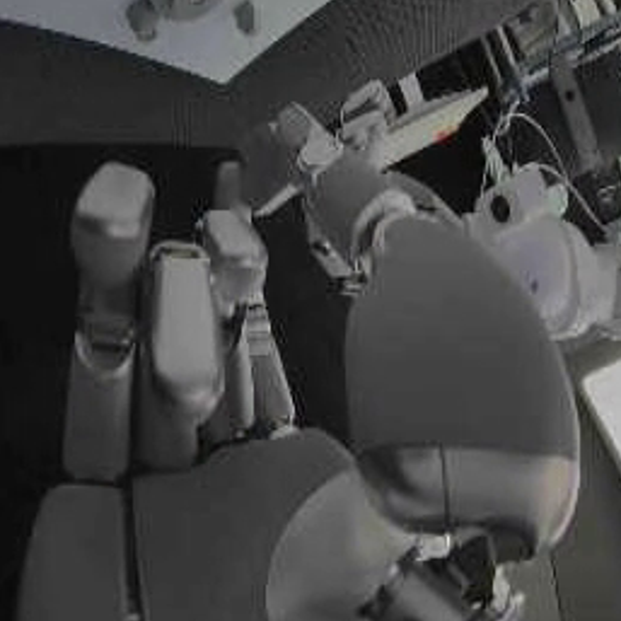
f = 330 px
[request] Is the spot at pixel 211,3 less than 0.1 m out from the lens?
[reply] no
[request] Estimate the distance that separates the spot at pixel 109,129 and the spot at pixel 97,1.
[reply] around 0.178 m
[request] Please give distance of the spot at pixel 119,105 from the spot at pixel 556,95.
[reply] around 1.405 m
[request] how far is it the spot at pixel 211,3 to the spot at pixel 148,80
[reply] around 0.121 m
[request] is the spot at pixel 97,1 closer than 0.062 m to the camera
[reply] no
